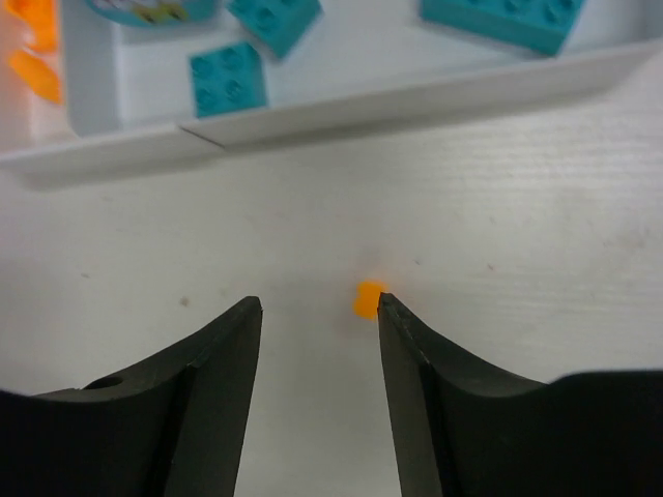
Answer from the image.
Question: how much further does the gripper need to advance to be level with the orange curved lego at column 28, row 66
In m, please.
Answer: 0.152 m.

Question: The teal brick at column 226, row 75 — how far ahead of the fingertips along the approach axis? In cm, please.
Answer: Approx. 10.6 cm.

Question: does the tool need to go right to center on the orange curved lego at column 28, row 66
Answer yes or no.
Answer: no

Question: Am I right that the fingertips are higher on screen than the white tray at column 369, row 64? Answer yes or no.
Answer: No.

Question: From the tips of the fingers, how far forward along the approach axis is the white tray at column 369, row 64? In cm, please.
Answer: Around 11.4 cm to go.

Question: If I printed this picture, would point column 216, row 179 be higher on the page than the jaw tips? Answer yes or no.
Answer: Yes.

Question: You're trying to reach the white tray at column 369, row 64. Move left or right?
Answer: Pretty sure it's right.

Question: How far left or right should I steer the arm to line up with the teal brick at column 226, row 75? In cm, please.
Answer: Something like 4.5 cm left.

